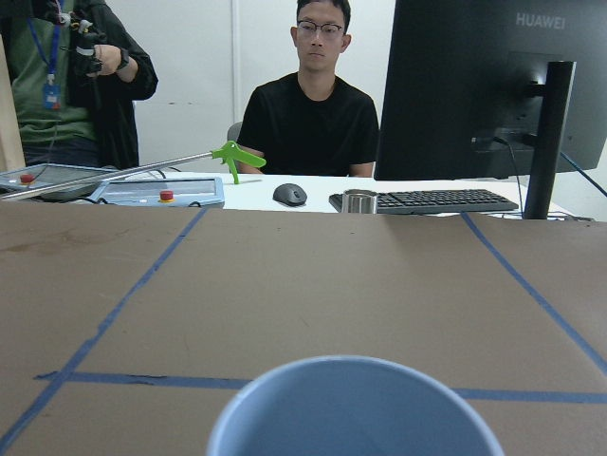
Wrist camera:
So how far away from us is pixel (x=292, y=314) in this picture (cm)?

approx. 39.5 cm

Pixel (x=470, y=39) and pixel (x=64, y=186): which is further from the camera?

pixel (x=64, y=186)

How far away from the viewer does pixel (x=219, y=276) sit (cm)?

approx. 46.4 cm

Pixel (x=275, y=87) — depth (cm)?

approx. 154.3 cm

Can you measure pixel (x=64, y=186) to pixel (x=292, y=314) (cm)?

approx. 85.2 cm

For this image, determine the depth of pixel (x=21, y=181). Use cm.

approx. 106.3 cm

